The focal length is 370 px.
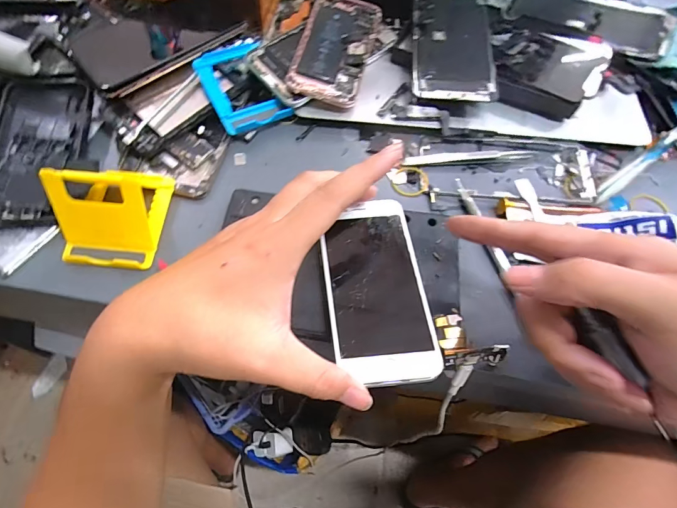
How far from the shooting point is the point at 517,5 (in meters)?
0.430

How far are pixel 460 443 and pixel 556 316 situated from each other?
781 mm

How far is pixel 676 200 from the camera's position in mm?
338

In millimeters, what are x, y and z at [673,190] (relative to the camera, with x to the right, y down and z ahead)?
(285, -54, 344)

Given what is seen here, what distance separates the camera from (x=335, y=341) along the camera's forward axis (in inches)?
9.10

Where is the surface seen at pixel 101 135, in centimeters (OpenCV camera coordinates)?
(-22.2, -11.0, 33.0)

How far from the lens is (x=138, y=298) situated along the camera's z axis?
0.625 ft

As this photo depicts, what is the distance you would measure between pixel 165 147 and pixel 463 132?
0.265m

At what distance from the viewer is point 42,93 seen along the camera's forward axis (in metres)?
0.321

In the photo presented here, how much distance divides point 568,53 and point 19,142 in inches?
19.44

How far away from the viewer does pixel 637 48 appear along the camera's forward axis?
393mm

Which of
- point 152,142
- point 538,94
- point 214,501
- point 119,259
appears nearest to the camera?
point 119,259

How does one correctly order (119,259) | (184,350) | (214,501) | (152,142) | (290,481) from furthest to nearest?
(290,481) → (214,501) → (152,142) → (119,259) → (184,350)

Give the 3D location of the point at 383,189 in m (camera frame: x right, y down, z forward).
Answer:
(0.037, -0.055, 0.323)

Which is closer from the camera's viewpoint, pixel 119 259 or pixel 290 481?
pixel 119 259

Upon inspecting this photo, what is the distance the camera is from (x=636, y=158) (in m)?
0.351

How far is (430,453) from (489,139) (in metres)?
0.767

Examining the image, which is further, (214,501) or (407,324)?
(214,501)

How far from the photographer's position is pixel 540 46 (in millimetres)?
377

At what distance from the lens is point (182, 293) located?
7.45 inches

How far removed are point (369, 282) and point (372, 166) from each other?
79 millimetres

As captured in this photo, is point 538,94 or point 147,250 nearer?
point 147,250

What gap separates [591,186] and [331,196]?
0.800ft
